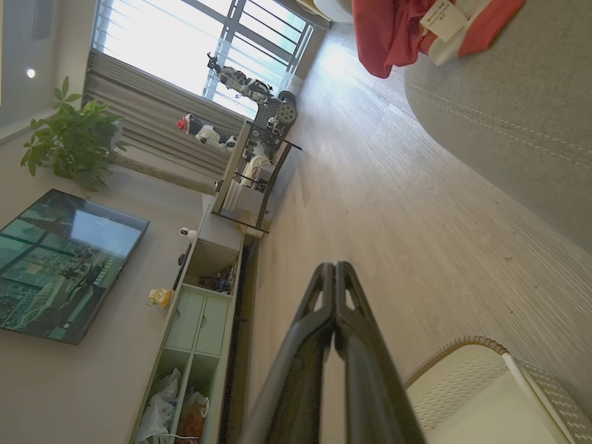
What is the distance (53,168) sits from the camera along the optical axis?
3176 millimetres

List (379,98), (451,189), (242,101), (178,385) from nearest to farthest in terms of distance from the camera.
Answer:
(451,189)
(379,98)
(178,385)
(242,101)

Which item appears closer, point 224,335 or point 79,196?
point 224,335

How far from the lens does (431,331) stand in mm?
636

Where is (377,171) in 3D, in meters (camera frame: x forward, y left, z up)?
(1.121, -0.303, 0.190)

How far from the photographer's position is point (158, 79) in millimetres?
3534

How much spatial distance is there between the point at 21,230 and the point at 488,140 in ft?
10.141

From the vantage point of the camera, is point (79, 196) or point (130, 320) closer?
point (130, 320)

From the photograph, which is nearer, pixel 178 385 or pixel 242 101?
pixel 178 385

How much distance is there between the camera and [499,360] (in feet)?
1.217

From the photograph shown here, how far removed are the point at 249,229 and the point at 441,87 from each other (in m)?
2.347

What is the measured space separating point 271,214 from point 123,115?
2.261 m

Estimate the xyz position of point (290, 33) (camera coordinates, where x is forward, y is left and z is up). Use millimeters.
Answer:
(3560, 67, 2192)

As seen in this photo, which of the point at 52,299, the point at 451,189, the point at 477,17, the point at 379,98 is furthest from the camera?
the point at 52,299

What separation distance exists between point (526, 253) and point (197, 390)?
1.821 metres

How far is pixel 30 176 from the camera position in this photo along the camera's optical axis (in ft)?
10.107

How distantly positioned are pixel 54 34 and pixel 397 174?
159.63 inches

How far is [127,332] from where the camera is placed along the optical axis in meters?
2.077

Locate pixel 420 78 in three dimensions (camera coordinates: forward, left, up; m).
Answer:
(0.424, -0.180, 0.208)

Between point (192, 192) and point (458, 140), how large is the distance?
3.365 m

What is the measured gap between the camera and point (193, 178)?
128.04 inches

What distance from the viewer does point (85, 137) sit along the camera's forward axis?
10.415 feet

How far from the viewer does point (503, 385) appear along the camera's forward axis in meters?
0.401
